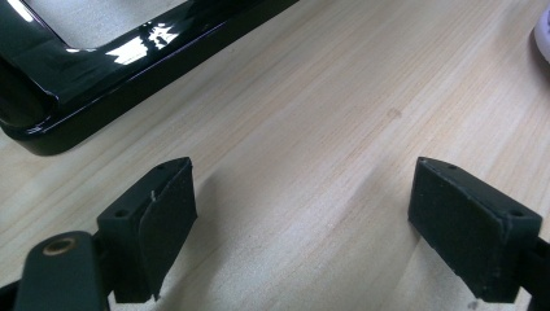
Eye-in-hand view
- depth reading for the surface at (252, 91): 13.0 centimeters
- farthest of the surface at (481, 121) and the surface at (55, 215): The surface at (481, 121)
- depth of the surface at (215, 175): 11.0 centimeters
